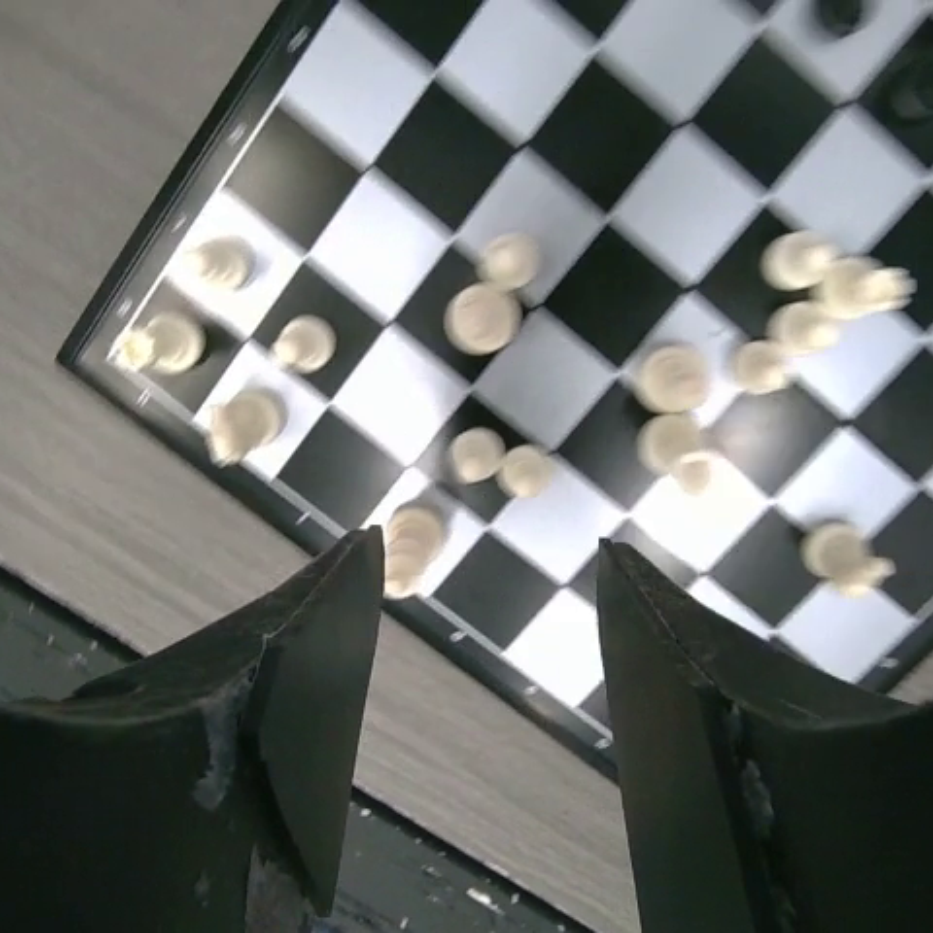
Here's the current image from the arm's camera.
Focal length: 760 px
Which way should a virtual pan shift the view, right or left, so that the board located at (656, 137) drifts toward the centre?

right

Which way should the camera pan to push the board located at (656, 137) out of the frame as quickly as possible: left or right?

left

